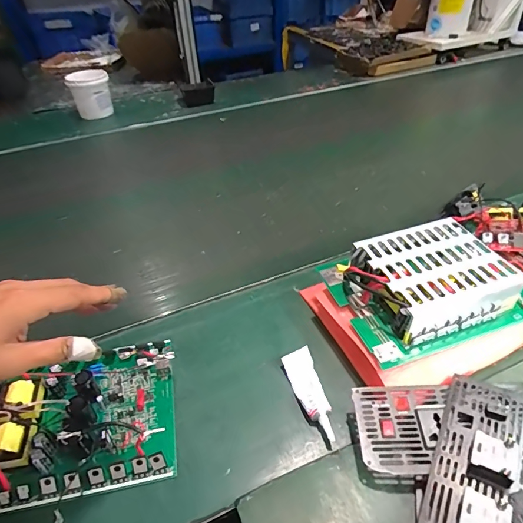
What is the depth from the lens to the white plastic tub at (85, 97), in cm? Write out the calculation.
Edge pixels: (88, 69), (88, 120)
Actual size across the view ≈ 16.0 cm
Size in pixels = 120 − 69 = 51 px
Focal length ≈ 390 px
Distance = focal length × actual size ÷ size in pixels = 390 × 16.0 ÷ 51 = 122.4 cm
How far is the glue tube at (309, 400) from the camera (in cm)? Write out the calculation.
Edge pixels: (295, 350), (332, 447)
Actual size across the view ≈ 12.8 cm
Size in pixels = √((332 − 295)² + (447 − 350)²) = 104 px
Distance = focal length × actual size ÷ size in pixels = 390 × 12.8 ÷ 104 = 48.0 cm
